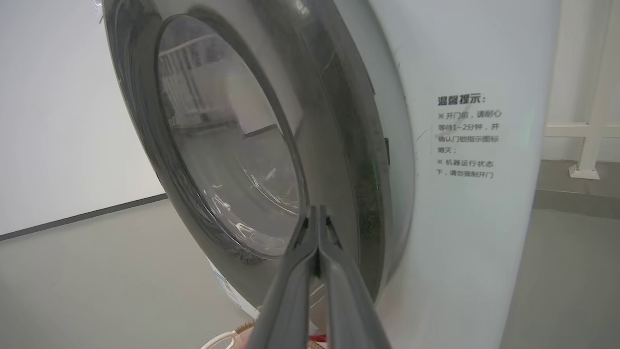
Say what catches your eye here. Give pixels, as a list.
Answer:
- basket [228,335]

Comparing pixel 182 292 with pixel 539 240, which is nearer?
pixel 539 240

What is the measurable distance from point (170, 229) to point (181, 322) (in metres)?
0.752

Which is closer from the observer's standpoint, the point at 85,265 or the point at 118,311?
the point at 118,311

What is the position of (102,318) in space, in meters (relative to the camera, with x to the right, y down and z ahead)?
(-0.736, 0.441, 0.812)

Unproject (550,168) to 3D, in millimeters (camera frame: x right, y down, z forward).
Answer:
(845, -89, 792)

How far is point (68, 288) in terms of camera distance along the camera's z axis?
105.2cm

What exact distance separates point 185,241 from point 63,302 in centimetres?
53.6

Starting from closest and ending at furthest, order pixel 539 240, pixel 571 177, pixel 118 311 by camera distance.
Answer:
1. pixel 539 240
2. pixel 571 177
3. pixel 118 311

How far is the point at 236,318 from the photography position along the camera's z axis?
669 millimetres

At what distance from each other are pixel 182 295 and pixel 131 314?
0.180 metres

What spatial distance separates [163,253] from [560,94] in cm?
172.4

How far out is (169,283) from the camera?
0.894 m

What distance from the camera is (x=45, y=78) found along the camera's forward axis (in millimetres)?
1083

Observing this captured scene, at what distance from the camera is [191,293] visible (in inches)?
32.23

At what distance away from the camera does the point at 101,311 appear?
2.774 ft

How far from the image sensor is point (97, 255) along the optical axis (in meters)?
1.209

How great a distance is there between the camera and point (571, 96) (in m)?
0.767
